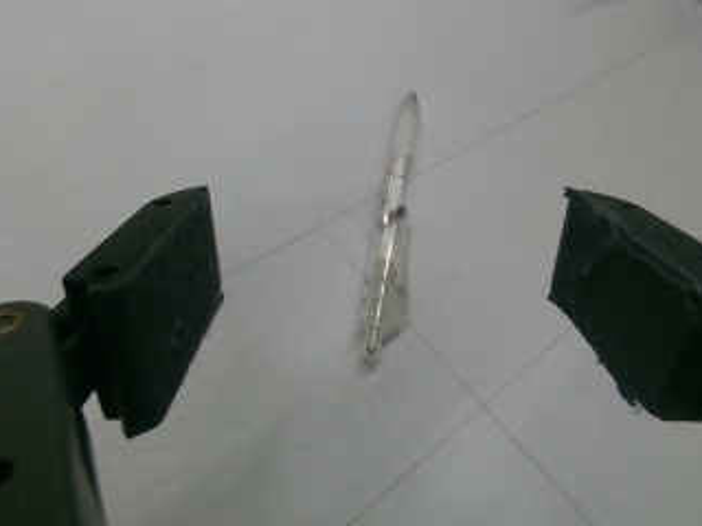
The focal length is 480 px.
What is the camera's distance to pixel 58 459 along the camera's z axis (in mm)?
51

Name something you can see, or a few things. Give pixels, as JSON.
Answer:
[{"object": "clear pen", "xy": [389, 237]}]

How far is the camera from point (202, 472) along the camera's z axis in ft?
0.457

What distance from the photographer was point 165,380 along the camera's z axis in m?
0.085

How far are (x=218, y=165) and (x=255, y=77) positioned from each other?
6.7cm

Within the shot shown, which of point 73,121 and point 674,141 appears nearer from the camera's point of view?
point 73,121

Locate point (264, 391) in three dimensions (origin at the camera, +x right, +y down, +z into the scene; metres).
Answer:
(-0.028, 0.042, 0.155)

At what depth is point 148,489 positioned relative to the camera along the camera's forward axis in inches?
5.33

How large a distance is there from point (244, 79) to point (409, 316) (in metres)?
0.157

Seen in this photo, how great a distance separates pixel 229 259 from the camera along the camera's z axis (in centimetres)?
18.3

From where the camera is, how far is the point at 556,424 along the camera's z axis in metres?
0.157

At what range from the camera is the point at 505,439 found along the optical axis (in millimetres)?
152

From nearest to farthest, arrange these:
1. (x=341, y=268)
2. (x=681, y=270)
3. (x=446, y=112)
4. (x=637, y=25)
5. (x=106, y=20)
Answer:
(x=681, y=270) < (x=341, y=268) < (x=446, y=112) < (x=106, y=20) < (x=637, y=25)

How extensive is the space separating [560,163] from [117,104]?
0.712 ft

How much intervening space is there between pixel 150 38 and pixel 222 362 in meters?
0.201

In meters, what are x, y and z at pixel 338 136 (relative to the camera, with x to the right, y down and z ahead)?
(-0.006, -0.061, 0.229)

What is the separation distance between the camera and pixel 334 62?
264 mm

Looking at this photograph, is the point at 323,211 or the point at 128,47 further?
the point at 128,47
